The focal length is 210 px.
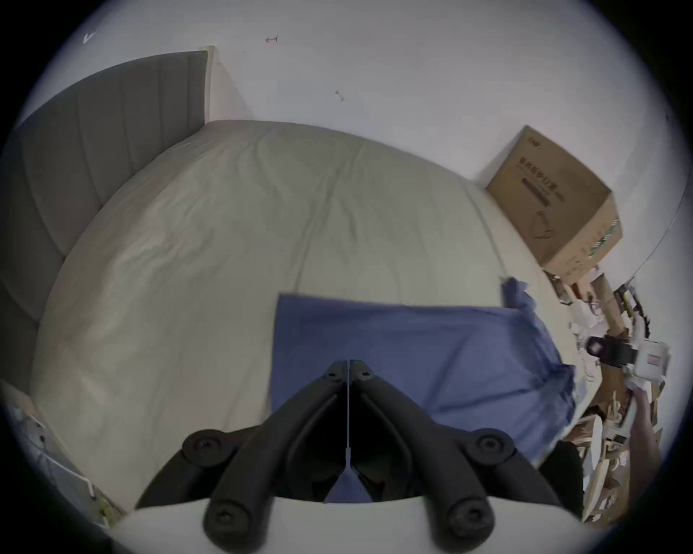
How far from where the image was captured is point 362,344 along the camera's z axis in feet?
0.80

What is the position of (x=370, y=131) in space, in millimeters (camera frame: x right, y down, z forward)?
(105, -665, 772)

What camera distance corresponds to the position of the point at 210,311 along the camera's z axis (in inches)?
8.34

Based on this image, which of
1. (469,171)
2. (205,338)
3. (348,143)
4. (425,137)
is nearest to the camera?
(205,338)

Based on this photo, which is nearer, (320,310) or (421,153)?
(320,310)

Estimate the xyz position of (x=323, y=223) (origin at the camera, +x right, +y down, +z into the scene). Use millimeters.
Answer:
(-42, -97, 354)

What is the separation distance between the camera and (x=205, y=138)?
1.609 ft

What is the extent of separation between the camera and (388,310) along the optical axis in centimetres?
28.2

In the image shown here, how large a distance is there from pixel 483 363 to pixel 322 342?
26.2 centimetres

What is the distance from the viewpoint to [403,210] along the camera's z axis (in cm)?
46.0

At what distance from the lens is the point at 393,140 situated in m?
0.81

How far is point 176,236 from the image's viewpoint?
254mm

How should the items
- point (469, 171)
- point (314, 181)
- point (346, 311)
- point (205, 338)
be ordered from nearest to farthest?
point (205, 338) → point (346, 311) → point (314, 181) → point (469, 171)

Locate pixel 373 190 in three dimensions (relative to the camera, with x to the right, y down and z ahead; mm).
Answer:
(67, -219, 480)

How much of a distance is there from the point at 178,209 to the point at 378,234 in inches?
15.35

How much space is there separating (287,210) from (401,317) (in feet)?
0.88

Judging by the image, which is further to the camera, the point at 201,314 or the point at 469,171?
the point at 469,171

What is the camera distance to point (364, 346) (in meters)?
0.24

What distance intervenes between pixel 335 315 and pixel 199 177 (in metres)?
0.43

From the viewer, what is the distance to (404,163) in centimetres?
70.3

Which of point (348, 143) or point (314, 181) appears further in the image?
point (348, 143)

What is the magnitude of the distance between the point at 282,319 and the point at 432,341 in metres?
0.21

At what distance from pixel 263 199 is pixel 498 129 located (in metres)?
1.17
